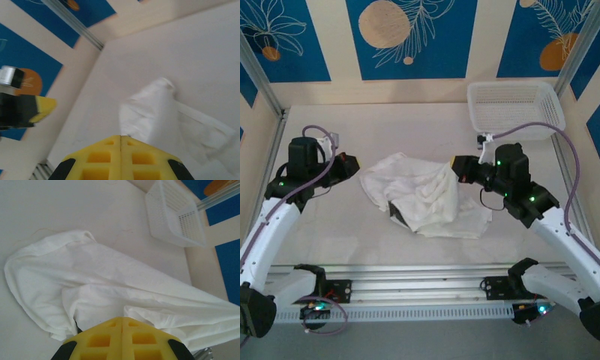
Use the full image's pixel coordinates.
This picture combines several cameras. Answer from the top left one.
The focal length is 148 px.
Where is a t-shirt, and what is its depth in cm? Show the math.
Position in the image: (154, 109)
Edge pixels: (130, 96), (211, 157)
Span in pixels = sqrt((211 - 130)^2 + (157 - 96)^2) = 101 px
Actual span ≈ 28.6 cm
Depth = focal length * actual span / span in pixels = 148 * 28.6 / 101 = 41.9 cm
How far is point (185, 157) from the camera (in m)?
0.316
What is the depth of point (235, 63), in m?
0.346
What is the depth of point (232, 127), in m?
0.291
